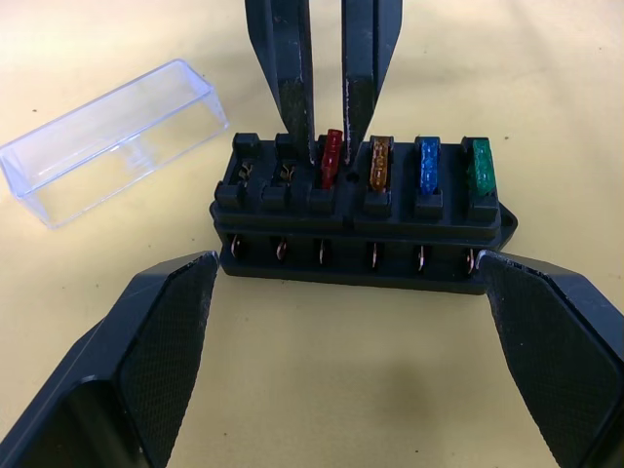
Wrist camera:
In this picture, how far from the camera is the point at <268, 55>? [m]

Around 0.110m.

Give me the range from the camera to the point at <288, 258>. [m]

Around 0.137m.

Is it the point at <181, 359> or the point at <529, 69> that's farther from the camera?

The point at <529, 69>.

